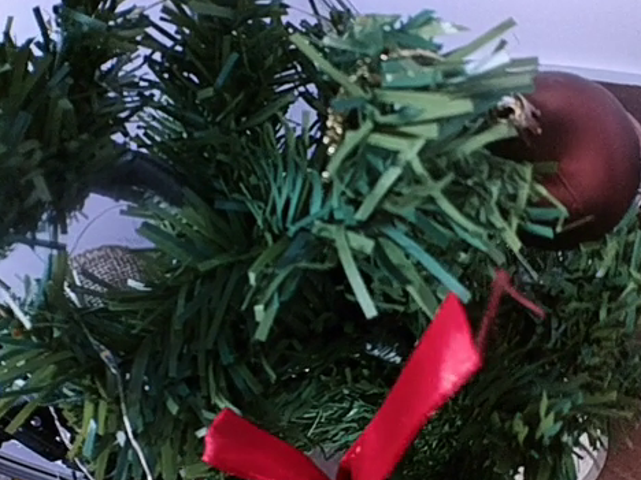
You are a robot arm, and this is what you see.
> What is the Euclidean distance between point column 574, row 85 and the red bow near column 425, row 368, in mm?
78 millimeters.
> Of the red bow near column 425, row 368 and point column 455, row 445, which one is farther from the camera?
Point column 455, row 445.
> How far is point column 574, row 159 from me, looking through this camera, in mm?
92 millimeters.
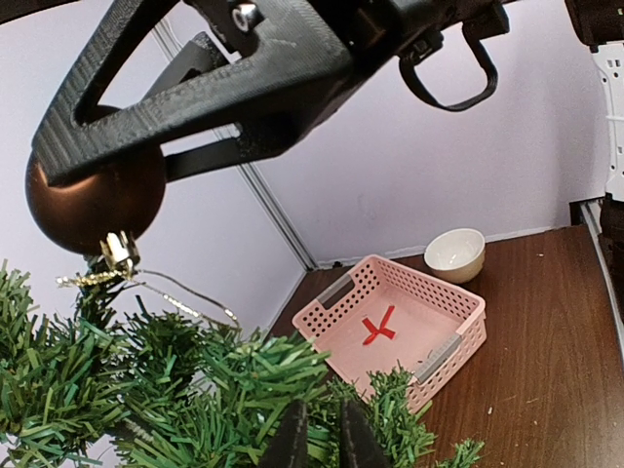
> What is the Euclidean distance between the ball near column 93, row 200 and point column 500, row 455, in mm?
435 millimeters.
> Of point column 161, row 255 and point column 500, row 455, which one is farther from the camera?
Point column 161, row 255.
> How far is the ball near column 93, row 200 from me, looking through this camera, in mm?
71 millimeters.
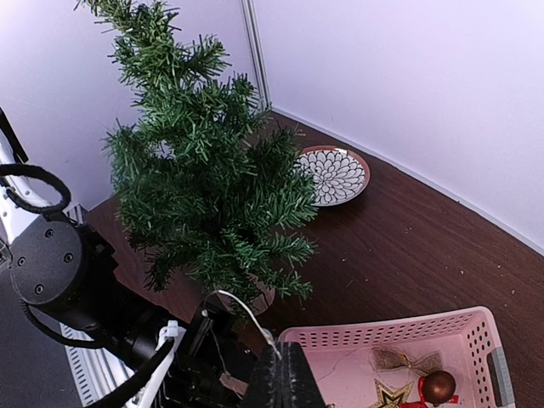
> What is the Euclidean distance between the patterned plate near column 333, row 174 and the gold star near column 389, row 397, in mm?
479 millimeters.
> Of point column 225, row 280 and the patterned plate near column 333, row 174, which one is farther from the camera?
The patterned plate near column 333, row 174.
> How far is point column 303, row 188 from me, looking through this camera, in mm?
305 millimeters.
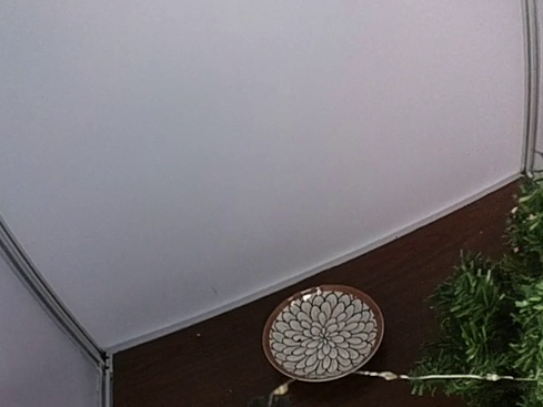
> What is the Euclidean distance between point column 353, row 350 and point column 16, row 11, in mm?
764 millimeters.
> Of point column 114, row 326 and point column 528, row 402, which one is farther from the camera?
Point column 114, row 326.
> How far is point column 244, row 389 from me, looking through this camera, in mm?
571 millimeters.
